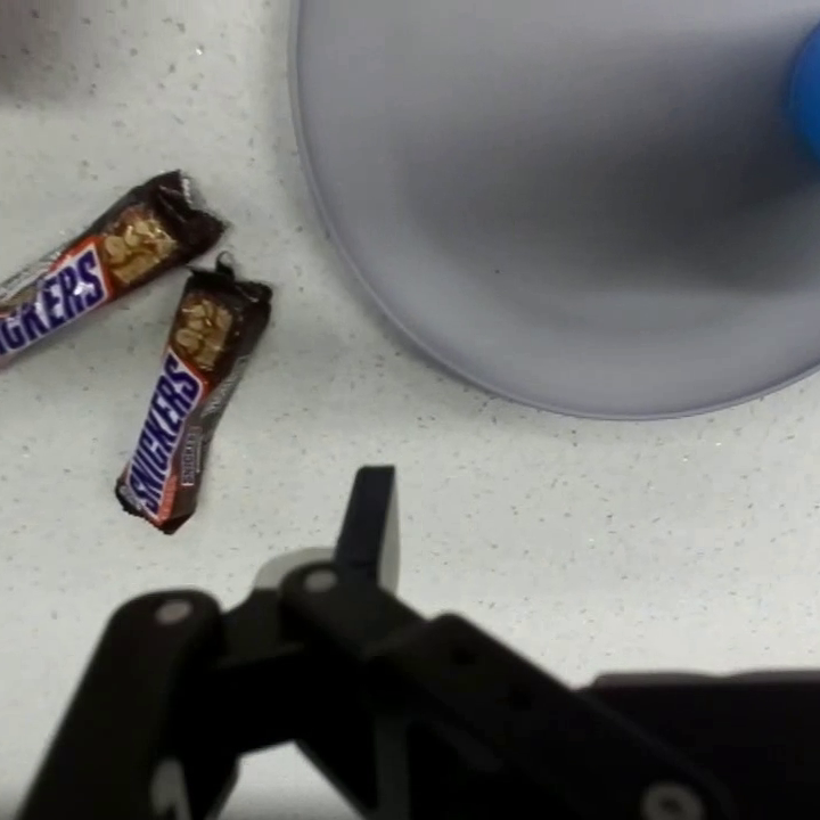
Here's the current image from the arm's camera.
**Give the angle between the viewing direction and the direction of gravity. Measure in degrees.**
30

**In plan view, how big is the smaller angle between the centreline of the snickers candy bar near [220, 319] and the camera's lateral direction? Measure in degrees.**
66

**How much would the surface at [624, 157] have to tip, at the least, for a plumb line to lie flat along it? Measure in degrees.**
89

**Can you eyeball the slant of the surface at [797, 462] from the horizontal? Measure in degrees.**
0

